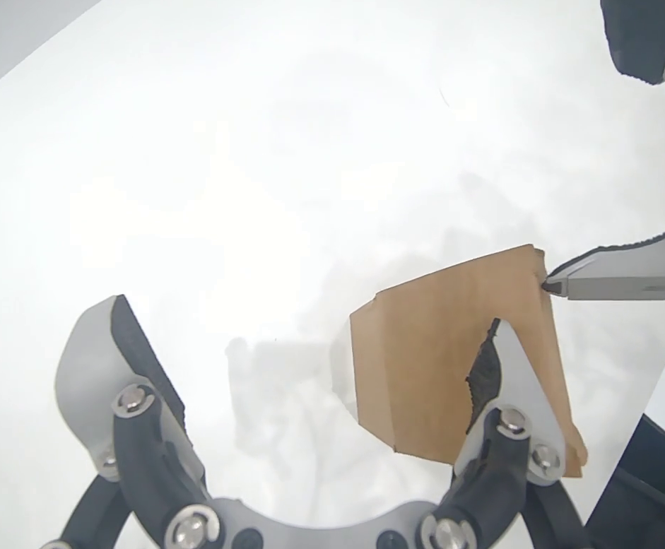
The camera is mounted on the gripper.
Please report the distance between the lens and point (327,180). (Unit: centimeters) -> 28.2 cm
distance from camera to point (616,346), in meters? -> 0.283 m
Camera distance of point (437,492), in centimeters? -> 23.0 cm
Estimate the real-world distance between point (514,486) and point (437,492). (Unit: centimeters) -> 20.4 cm
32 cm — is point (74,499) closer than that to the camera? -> yes
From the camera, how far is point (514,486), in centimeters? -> 6.5 cm
